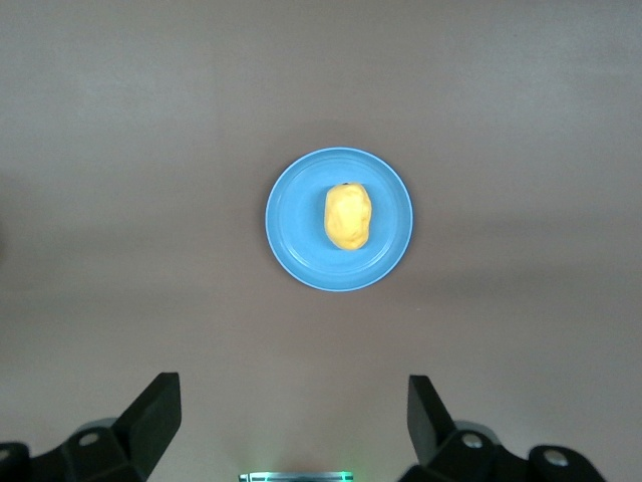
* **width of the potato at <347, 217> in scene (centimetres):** 5.9
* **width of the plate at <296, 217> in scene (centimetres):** 20.0
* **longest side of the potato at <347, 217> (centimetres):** 8.6
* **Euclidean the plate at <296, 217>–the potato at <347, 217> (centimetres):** 8.2
